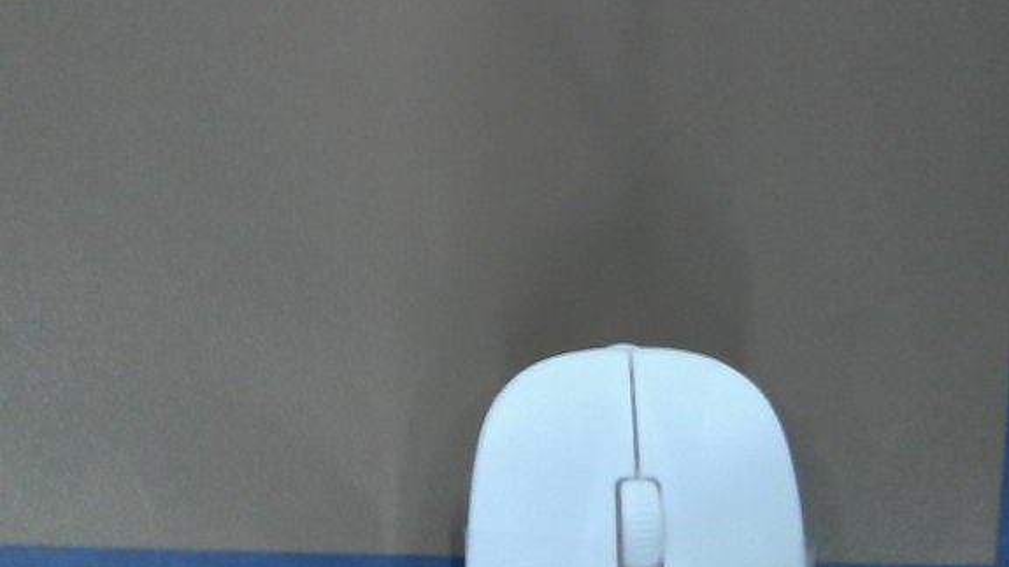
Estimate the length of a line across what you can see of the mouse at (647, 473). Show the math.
True span ≈ 5.0 cm
Endpoints: (472, 473), (794, 473)
Apparent span = 794 - 472 = 322 px
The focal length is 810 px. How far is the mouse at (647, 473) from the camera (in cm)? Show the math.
Distance = focal length * true span / apparent span = 810 * 5.0 / 322 = 12.6 cm
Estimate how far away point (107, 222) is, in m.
0.156
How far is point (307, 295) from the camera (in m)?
0.157
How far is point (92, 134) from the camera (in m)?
0.155
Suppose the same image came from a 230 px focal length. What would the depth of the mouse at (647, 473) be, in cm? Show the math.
Distance = focal length * true span / apparent span = 230 * 5.0 / 322 = 3.6 cm
